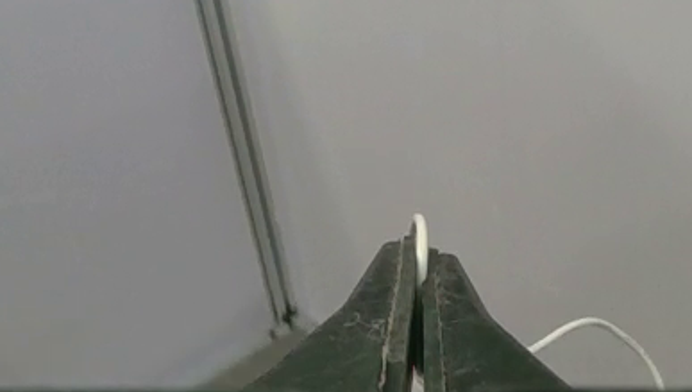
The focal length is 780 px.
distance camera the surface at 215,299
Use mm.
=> 1077mm
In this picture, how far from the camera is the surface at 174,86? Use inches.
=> 37.3in
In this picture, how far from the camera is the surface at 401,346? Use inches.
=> 3.8in
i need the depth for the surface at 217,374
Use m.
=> 1.110m
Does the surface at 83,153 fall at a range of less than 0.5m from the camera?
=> Nope
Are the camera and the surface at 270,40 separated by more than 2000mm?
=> Nope
